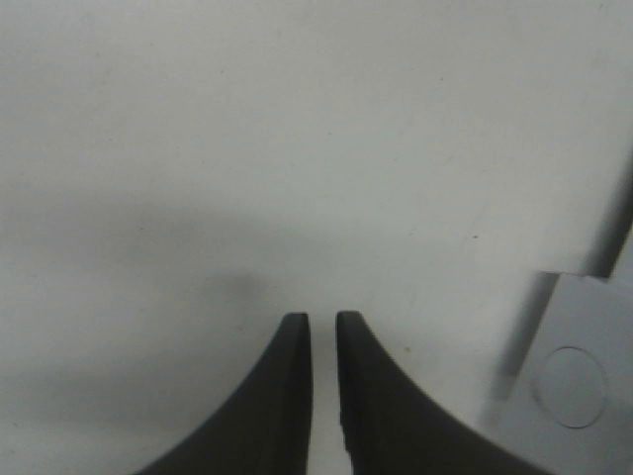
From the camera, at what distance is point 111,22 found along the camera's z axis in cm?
16.5

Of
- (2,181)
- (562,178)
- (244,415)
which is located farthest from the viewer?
(562,178)

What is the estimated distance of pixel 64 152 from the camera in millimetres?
172

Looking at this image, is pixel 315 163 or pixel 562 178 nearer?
pixel 315 163

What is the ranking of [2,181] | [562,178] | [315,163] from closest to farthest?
[2,181] < [315,163] < [562,178]

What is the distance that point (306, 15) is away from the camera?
0.184 metres

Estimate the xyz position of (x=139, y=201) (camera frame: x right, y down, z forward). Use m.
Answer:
(-0.065, -0.007, 0.183)

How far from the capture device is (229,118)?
186 millimetres

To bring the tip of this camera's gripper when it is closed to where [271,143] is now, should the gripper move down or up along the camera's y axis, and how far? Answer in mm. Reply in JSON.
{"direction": "up", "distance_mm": 61}

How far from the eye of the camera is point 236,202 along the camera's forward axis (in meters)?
0.196

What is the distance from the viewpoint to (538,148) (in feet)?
0.787

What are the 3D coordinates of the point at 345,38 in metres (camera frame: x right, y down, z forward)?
(0.011, -0.070, 0.192)

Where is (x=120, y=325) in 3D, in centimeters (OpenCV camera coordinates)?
(-7.7, 4.1, 19.5)

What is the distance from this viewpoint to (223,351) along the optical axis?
21.3 centimetres

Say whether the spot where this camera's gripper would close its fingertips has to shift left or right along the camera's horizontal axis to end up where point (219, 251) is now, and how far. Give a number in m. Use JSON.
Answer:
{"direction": "left", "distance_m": 0.040}

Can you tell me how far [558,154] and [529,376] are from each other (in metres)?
0.112

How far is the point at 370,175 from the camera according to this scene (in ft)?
0.699

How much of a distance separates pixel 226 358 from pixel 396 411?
14.9 cm

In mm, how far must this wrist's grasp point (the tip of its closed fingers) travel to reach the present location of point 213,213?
91

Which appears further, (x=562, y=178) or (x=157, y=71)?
(x=562, y=178)

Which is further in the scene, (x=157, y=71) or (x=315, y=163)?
(x=315, y=163)

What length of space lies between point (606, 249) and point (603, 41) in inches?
4.42

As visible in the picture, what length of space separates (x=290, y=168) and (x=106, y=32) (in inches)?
3.14

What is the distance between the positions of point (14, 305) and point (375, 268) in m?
0.145

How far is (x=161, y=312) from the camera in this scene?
19.9 cm

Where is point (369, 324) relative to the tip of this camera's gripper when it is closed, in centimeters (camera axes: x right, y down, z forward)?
(2.5, 1.8, 11.6)

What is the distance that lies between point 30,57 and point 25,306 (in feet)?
0.286
